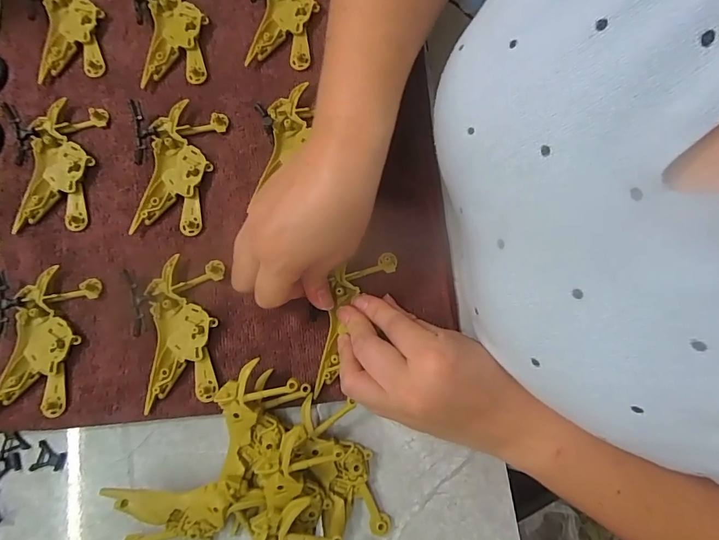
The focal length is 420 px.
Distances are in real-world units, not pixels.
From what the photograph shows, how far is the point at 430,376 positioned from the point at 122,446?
22.6 centimetres

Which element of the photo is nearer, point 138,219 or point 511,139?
point 511,139

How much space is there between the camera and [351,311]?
11.35 inches

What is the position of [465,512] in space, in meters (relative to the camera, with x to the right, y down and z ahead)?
(0.072, 0.164, 0.283)

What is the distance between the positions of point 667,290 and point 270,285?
19.8 centimetres

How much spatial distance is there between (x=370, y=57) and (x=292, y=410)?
0.233m

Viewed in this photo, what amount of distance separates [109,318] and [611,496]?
34.8 cm

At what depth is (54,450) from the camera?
29.6cm

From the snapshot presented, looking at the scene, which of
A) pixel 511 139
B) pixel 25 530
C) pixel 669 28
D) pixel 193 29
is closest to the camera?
pixel 669 28

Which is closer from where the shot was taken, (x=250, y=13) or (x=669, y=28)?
(x=669, y=28)

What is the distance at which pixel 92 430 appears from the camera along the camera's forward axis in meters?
0.299

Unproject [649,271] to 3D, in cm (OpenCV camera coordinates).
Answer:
(11.7, 0.1, 17.0)

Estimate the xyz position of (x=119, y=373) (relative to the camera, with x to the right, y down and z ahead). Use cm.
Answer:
(-17.1, 7.4, 30.0)

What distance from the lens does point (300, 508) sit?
258 millimetres

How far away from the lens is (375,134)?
237 millimetres

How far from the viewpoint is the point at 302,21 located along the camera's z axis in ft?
1.108

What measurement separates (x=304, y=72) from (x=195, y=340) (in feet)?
0.736

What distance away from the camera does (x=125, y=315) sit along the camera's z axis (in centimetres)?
30.4

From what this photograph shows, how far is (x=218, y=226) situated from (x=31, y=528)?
9.59 inches

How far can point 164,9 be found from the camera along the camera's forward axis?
0.345 meters

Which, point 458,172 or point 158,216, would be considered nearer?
point 458,172

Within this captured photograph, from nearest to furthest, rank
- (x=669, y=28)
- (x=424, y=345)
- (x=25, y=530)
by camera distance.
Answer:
(x=669, y=28), (x=424, y=345), (x=25, y=530)

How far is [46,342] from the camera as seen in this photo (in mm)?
297
